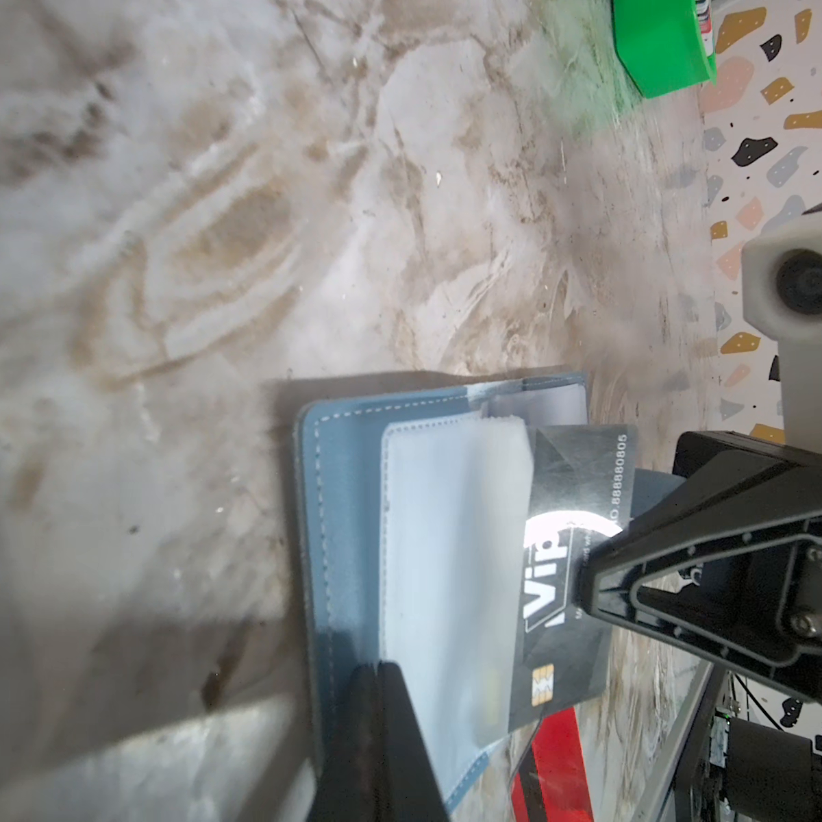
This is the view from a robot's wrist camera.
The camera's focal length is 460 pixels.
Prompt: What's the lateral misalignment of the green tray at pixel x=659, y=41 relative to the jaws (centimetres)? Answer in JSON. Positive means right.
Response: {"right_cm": 16.8}

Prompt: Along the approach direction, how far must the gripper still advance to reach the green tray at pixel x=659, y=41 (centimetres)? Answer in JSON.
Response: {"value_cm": 27.7}

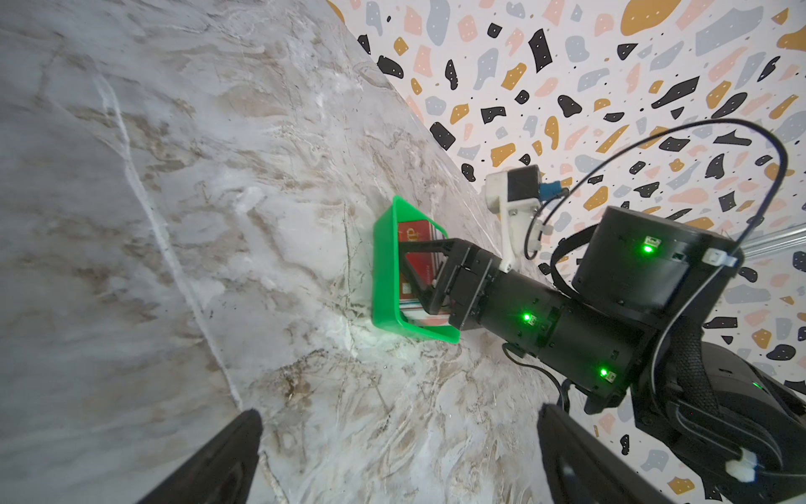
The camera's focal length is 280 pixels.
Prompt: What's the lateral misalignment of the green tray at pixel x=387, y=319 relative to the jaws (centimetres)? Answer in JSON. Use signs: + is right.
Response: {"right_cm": -0.9}

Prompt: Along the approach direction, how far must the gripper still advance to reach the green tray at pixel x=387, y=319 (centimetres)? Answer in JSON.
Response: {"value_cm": 13.7}

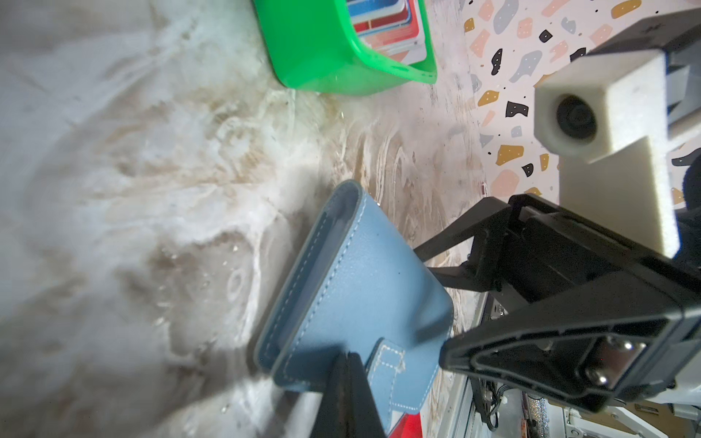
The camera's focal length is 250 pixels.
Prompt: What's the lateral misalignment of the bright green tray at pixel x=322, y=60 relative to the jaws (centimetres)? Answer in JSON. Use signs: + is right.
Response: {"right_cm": -0.8}

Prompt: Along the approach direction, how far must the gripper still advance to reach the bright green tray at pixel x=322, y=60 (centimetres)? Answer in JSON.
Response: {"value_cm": 3.2}

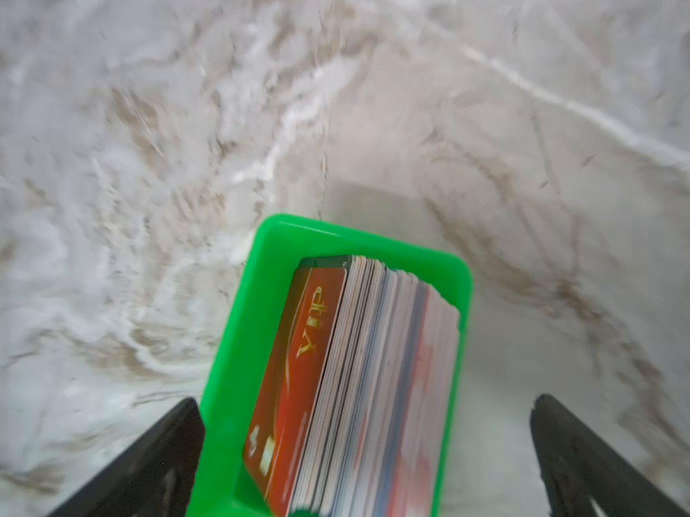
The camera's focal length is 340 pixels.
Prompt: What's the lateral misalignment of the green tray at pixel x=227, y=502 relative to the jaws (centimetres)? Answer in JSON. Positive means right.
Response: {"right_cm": -6.4}

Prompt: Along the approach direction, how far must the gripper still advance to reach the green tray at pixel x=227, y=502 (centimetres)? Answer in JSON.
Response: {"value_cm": 1.9}

